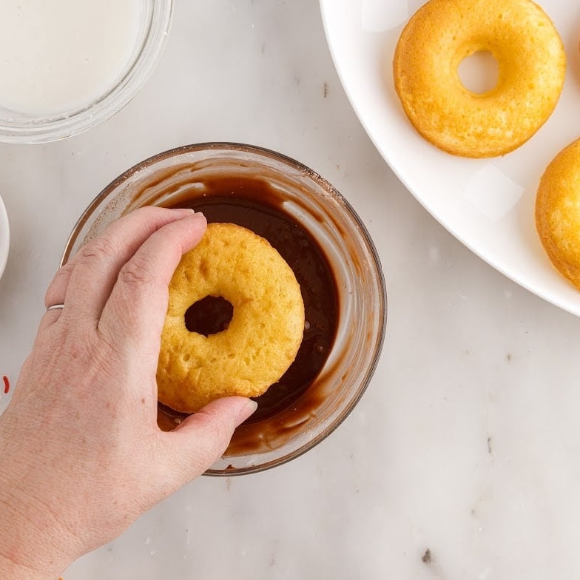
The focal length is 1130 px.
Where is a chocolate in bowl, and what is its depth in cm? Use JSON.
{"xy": [314, 265], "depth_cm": 48.5}
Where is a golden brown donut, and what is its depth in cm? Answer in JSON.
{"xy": [247, 328], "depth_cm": 45.2}
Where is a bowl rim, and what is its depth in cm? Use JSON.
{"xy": [339, 200], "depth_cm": 47.0}
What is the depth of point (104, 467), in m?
0.404
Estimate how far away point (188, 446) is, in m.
0.411
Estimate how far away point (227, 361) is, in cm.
44.9
